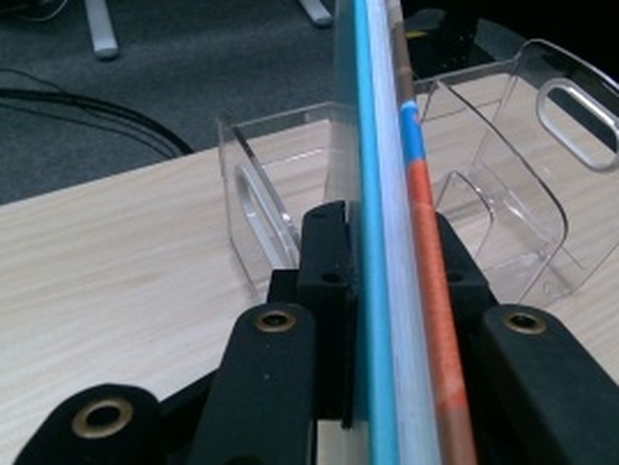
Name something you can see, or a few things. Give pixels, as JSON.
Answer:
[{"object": "clear holder", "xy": [530, 185]}]

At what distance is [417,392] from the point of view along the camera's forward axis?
6.3 cm

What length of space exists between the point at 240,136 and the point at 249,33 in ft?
5.75

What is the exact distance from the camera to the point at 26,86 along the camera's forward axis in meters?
1.57

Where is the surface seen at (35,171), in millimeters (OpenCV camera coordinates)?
(-734, -165, 1358)

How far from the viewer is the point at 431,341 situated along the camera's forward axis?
68mm

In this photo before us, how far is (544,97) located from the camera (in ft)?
1.19

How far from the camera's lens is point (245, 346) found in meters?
0.07

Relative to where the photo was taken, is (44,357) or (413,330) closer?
(413,330)

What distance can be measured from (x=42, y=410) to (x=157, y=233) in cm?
14.9

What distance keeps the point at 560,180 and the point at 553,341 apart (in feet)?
1.14

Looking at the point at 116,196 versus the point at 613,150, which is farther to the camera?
the point at 116,196

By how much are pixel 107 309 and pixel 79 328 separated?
21 millimetres

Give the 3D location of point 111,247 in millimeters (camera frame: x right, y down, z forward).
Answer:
(-155, 11, 398)

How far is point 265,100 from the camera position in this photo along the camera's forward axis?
1.61 meters

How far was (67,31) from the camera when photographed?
1.78 metres

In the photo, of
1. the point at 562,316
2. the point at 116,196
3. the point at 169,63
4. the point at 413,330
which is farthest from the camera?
the point at 169,63

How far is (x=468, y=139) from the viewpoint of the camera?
402 millimetres
